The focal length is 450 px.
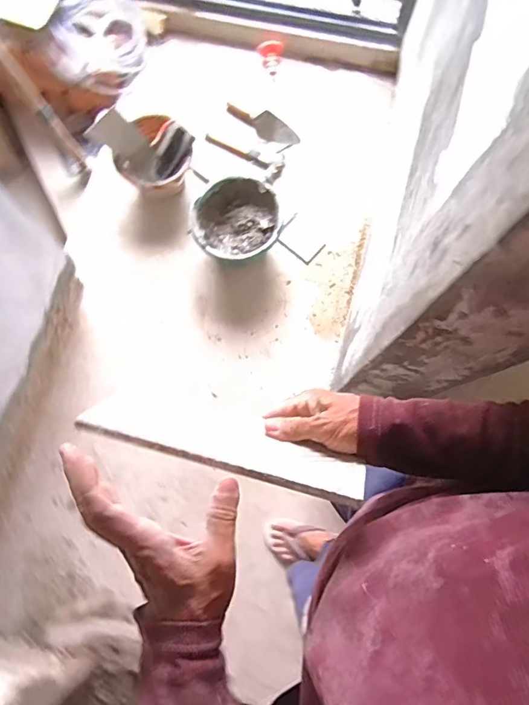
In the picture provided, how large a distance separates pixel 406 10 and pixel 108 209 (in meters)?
1.098

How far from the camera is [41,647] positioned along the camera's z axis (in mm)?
1209

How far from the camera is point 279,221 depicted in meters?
1.294

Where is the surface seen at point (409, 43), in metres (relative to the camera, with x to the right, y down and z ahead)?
(0.423, -0.906, 1.305)

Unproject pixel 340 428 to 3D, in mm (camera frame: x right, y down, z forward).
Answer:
(68, 67, 396)

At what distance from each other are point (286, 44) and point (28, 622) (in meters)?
1.937

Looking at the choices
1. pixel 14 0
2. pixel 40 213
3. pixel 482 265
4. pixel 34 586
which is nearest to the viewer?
pixel 482 265

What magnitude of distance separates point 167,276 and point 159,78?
0.725m

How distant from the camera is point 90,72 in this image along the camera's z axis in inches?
59.86

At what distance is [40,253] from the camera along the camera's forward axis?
43.31 inches

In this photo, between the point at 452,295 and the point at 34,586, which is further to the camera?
the point at 34,586

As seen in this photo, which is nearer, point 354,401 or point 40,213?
point 354,401

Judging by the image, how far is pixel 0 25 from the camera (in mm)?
1385

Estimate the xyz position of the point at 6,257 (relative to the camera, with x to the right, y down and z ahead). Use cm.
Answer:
(-57.2, -21.1, 99.1)

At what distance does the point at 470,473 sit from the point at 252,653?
42.63 inches

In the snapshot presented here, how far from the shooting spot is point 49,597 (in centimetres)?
123.0

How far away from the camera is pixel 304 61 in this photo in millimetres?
1516

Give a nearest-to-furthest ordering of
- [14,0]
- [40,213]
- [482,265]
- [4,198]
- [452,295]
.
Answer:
1. [482,265]
2. [452,295]
3. [4,198]
4. [14,0]
5. [40,213]

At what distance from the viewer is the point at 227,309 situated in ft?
4.628

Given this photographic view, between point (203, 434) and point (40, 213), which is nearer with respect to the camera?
point (203, 434)

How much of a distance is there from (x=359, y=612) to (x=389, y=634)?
4.7 centimetres

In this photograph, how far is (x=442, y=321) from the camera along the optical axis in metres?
0.463

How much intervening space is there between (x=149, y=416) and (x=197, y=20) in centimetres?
134.0
